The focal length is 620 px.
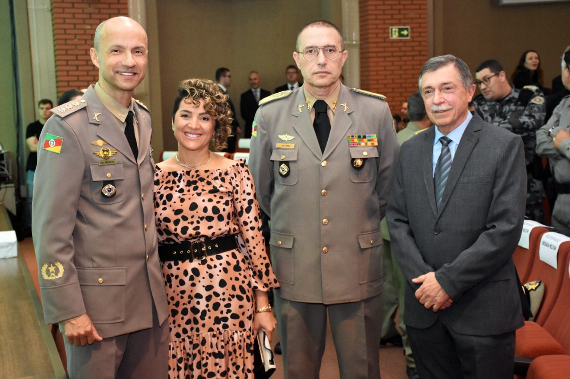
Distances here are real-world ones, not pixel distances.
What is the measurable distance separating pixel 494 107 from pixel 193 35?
7.50m

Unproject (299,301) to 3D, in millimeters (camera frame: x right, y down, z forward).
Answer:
(65, 482, 2701)

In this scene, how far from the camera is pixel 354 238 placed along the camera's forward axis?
2680 mm

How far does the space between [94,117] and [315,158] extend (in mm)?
969

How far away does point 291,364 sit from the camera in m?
2.72

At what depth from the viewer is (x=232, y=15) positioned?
11.5 m

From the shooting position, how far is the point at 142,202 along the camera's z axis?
7.13 feet

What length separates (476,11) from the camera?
1119 cm

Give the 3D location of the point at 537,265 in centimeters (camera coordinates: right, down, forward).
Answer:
(138, 42, 342)

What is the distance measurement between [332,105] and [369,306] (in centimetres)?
89

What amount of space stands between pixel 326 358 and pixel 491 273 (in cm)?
201

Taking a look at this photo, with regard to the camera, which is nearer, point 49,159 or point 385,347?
point 49,159

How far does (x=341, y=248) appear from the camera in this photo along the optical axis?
267cm

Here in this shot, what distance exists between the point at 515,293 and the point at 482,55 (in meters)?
9.77

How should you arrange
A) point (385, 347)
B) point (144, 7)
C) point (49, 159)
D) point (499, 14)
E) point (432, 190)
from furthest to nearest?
point (499, 14) > point (144, 7) > point (385, 347) > point (432, 190) > point (49, 159)

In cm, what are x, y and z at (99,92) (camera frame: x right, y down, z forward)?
(-66, -34, 221)

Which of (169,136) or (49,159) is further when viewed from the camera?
(169,136)

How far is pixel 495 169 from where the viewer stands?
226cm

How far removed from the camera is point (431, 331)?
7.80 ft

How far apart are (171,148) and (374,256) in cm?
832

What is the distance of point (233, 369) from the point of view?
2387 millimetres

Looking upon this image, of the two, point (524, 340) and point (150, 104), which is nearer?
point (524, 340)

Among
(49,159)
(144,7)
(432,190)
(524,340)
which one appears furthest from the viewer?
(144,7)
